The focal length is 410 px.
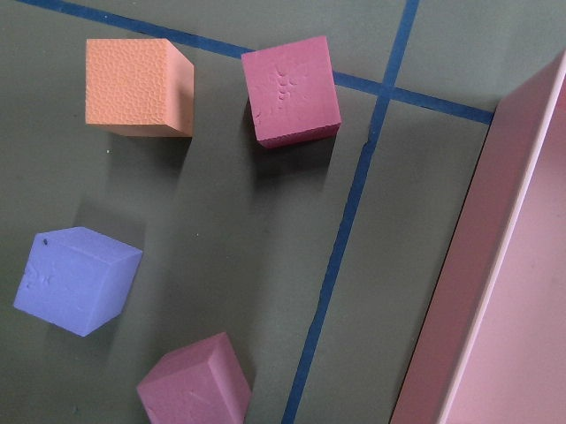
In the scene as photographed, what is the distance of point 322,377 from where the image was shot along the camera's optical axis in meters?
0.347

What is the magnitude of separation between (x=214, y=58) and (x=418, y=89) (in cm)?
16.9

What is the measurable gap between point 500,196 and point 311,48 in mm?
157

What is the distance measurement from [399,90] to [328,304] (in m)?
0.185

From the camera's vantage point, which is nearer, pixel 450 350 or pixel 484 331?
pixel 450 350

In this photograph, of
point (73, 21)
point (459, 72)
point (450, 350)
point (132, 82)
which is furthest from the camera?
point (73, 21)

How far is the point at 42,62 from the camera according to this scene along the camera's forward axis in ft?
1.156

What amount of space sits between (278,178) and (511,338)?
0.230m

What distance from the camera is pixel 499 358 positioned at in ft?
1.088

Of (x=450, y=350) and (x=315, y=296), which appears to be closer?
(x=450, y=350)

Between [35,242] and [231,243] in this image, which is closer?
[35,242]

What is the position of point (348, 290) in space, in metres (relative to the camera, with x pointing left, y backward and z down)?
(-0.053, -0.341, 0.066)

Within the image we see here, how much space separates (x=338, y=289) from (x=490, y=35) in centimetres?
23.7

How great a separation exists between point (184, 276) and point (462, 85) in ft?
0.914

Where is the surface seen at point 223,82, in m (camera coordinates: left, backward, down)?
(0.051, -0.341, -0.107)

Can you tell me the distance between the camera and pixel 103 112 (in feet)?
0.950

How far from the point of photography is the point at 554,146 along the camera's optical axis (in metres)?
0.320

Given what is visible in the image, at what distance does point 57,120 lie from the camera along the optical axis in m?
0.354

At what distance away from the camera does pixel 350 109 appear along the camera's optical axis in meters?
0.334

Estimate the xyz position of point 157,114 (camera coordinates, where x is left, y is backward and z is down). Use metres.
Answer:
(0.089, -0.287, -0.068)

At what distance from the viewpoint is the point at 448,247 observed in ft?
1.095

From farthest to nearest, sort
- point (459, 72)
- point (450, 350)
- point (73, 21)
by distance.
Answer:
point (73, 21) → point (459, 72) → point (450, 350)

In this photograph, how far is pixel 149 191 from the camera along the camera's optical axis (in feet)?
1.150
